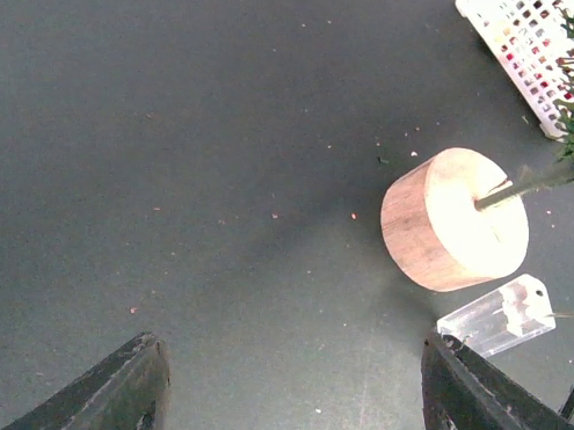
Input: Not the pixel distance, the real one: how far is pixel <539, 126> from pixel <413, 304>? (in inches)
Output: They're about 11 in apart.
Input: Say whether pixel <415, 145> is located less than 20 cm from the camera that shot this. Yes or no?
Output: no
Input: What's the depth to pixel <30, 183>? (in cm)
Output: Looks like 24 cm.
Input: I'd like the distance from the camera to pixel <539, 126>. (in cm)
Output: Somewhere near 46 cm.
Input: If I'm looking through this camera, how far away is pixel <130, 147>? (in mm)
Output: I'd estimate 273 mm.
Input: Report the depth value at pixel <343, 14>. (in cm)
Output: Roughly 39 cm from the viewpoint.
